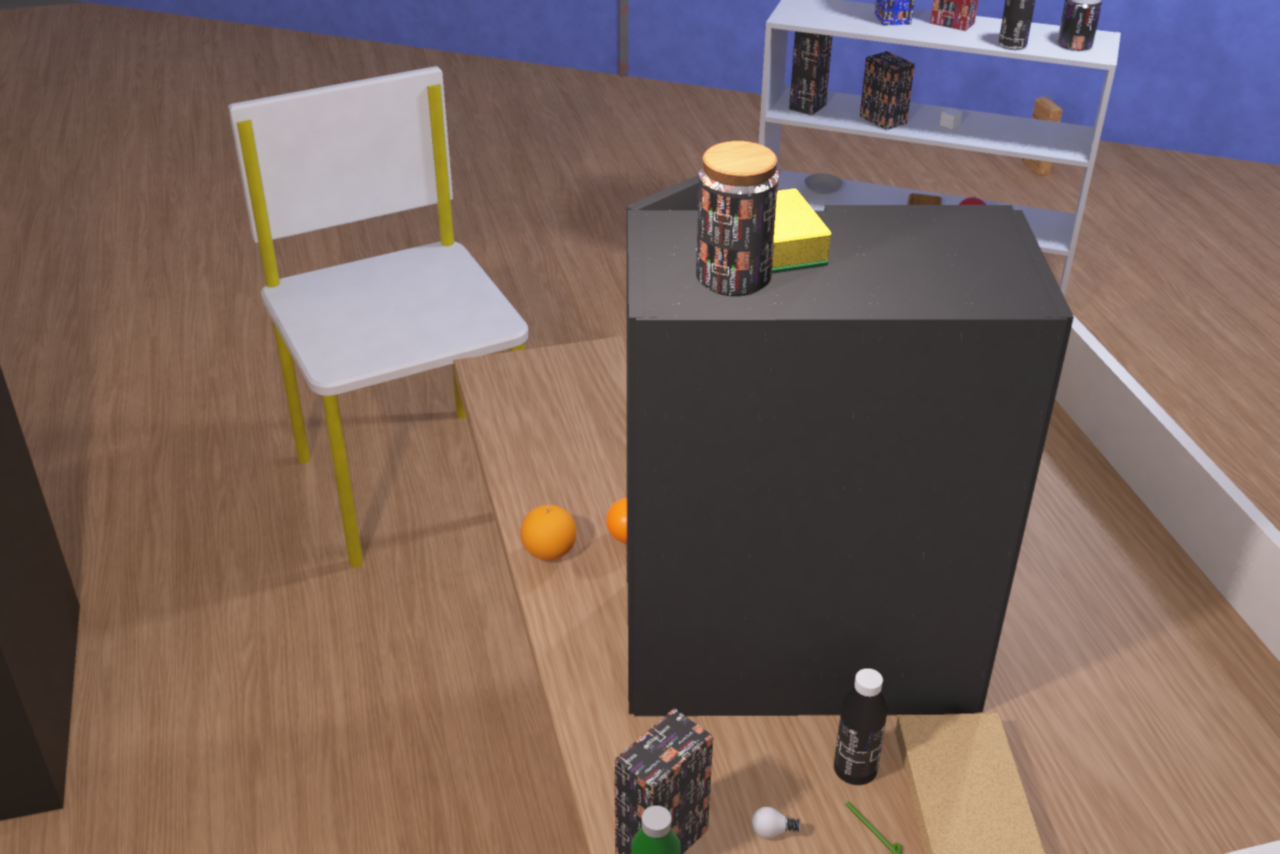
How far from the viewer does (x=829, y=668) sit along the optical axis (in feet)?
5.541

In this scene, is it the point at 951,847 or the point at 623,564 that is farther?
the point at 623,564

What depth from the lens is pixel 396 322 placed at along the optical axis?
107.29 inches

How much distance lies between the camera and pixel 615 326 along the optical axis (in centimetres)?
356.2

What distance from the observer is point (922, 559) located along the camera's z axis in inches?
62.29

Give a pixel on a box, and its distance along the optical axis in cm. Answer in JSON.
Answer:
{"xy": [665, 780], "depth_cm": 145.8}

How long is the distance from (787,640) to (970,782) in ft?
0.876

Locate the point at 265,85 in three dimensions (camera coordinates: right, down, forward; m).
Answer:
(-1.289, -1.176, 4.764)

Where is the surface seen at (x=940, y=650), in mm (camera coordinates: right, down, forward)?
(363, 270, 1672)

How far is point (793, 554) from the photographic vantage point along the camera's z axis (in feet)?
5.168

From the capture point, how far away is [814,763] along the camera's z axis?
5.512ft

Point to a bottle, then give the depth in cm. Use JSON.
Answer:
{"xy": [861, 730], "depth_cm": 159.6}

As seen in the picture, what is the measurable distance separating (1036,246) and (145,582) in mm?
1993

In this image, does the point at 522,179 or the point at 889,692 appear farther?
the point at 522,179

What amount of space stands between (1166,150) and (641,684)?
133.59 inches

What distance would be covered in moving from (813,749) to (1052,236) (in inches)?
83.11

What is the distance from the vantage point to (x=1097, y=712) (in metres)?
1.747

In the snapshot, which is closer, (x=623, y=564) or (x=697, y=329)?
(x=697, y=329)

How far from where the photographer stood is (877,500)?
1528mm
